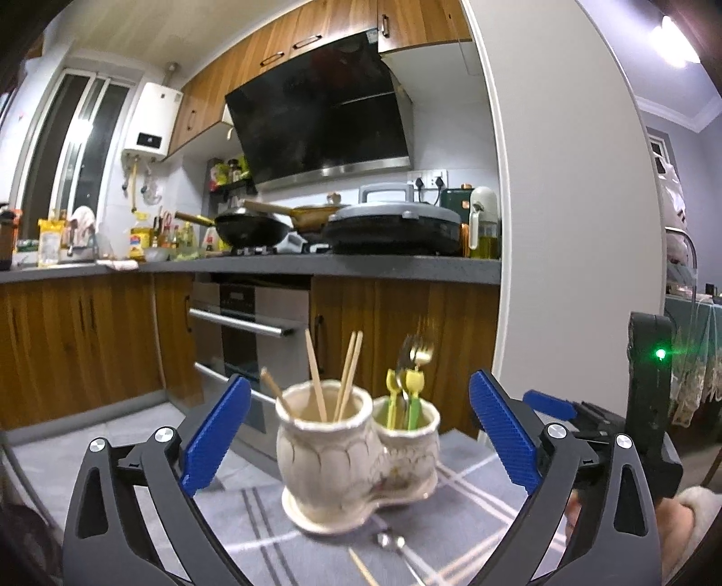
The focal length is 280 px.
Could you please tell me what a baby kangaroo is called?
A joey
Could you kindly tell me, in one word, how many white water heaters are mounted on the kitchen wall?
One
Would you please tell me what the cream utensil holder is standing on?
A grey checked tablecloth
Seen from the camera, which is farther off, the grey checked tablecloth near x=456, y=510 or the cream ceramic double utensil holder near x=357, y=455?
grey checked tablecloth
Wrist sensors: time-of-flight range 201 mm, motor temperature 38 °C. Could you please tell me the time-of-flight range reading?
201 mm
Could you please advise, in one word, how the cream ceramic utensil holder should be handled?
Gently
